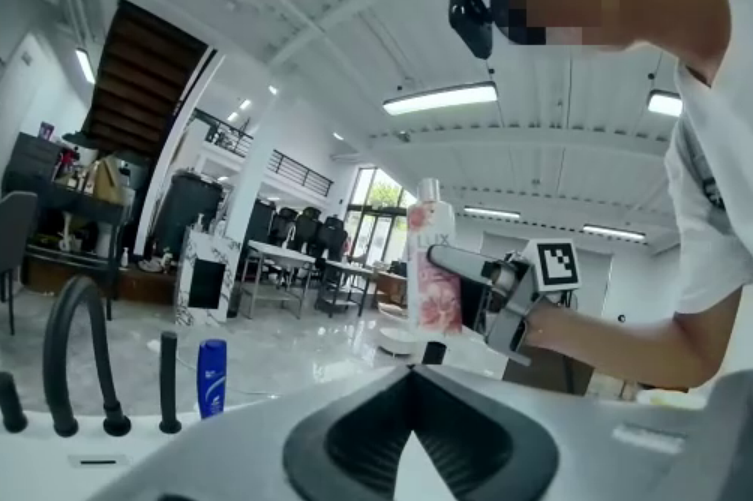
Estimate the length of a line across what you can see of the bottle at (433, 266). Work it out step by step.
Physical size ≈ 20.8 cm
Endpoints: (432, 179), (435, 332)
Apparent size = √((435 − 432)² + (332 − 179)²) = 153 px
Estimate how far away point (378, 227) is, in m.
5.15
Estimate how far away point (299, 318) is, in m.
2.66
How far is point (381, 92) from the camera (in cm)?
235.5
